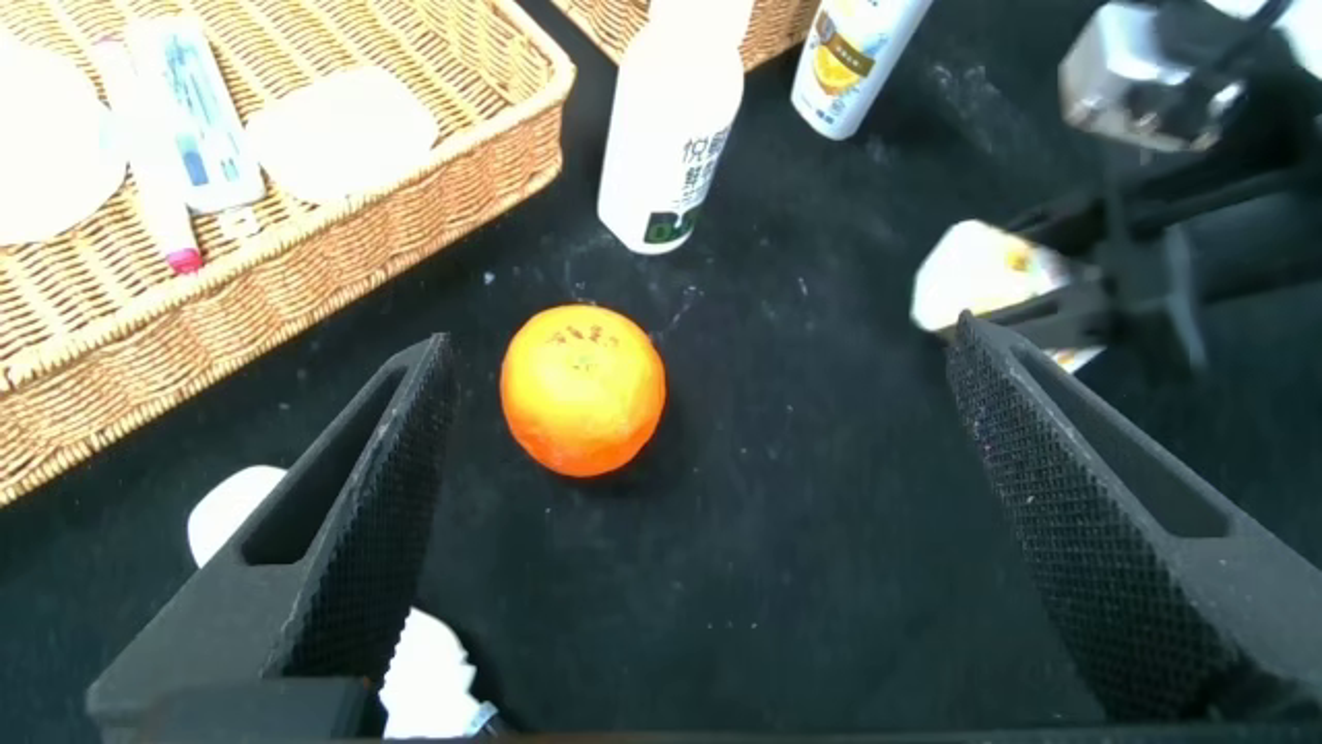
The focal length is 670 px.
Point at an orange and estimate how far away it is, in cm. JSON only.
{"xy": [585, 389], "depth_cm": 26.6}
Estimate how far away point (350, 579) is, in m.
0.079
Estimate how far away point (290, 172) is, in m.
0.338
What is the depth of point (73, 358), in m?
0.242
